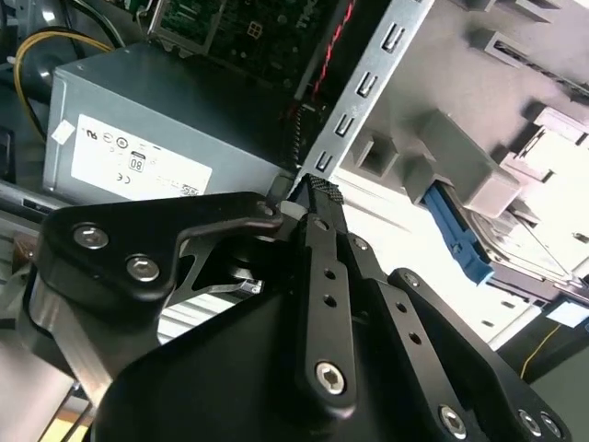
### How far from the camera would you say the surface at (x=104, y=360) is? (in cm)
around 6.4 centimeters

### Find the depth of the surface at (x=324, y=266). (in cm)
around 9.6 centimeters

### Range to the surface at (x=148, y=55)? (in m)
around 0.262 meters

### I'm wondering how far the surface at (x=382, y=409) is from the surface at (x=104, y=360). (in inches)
around 2.1 inches

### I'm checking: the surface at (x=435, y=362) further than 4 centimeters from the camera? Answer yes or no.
yes

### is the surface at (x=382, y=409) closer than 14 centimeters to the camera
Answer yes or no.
yes

